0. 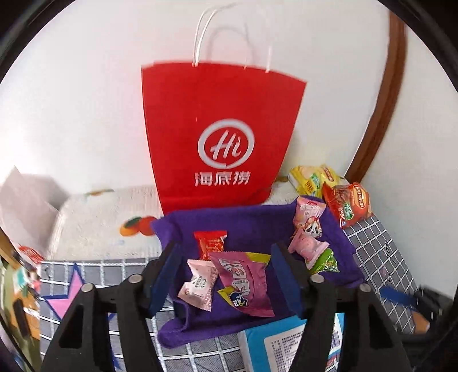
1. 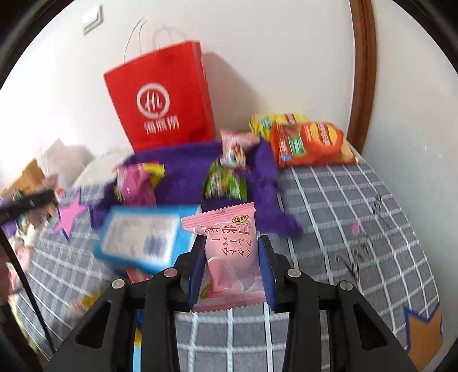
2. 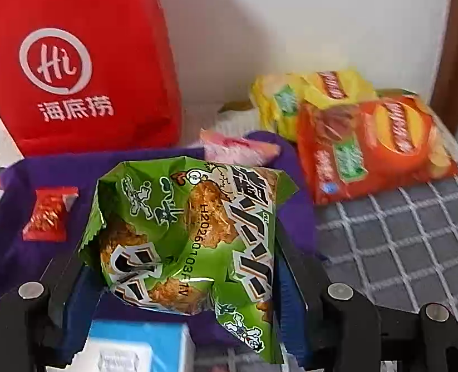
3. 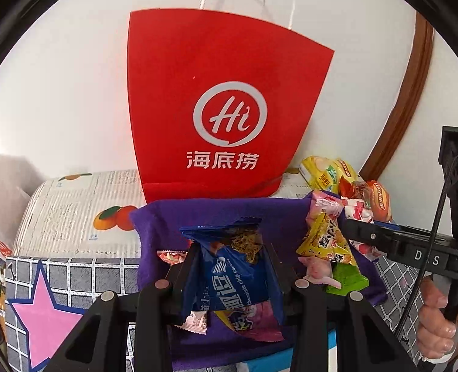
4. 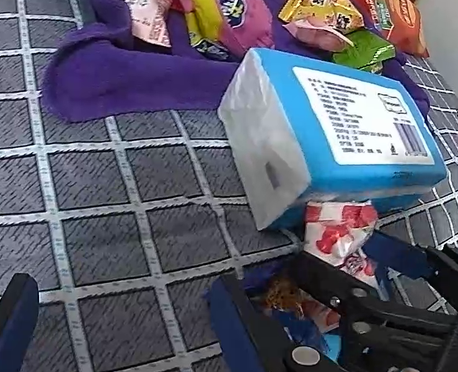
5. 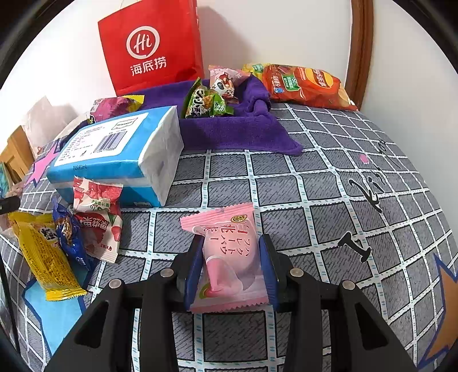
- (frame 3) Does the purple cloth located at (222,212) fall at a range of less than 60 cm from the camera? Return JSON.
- {"estimate": true}
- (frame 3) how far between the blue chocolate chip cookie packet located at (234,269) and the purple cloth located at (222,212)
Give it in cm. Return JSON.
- {"estimate_cm": 16.7}
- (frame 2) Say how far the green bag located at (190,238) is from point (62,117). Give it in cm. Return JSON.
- {"estimate_cm": 34.4}
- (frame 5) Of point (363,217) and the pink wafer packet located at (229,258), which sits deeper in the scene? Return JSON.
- {"estimate": "point (363,217)"}
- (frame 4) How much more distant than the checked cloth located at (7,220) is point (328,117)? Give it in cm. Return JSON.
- {"estimate_cm": 5.1}
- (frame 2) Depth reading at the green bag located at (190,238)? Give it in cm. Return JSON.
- {"estimate_cm": 9.7}
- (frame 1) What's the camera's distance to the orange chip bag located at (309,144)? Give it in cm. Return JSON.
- {"estimate_cm": 32.4}
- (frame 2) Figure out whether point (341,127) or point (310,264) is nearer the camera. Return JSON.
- {"estimate": "point (310,264)"}
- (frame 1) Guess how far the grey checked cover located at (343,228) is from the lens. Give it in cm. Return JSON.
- {"estimate_cm": 22.7}
